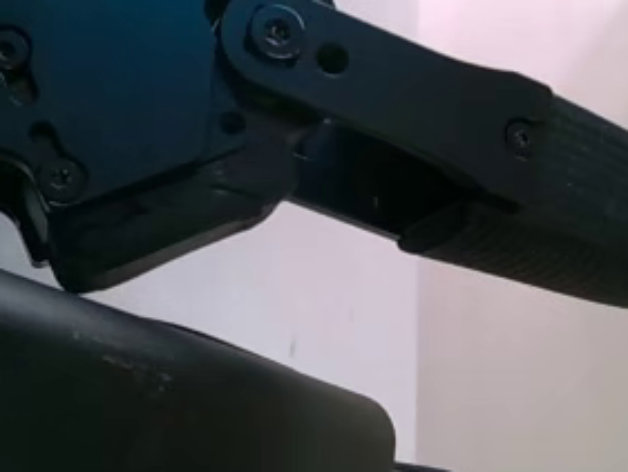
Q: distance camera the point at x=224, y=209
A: Approximately 87 millimeters
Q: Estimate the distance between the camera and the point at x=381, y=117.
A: Approximately 86 millimeters
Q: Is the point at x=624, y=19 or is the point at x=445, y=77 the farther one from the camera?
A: The point at x=624, y=19
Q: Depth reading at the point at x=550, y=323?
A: Approximately 643 millimeters
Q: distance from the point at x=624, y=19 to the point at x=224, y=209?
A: Approximately 724 millimeters
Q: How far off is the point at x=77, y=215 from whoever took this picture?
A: Approximately 82 millimeters
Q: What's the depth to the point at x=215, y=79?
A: Approximately 85 millimeters
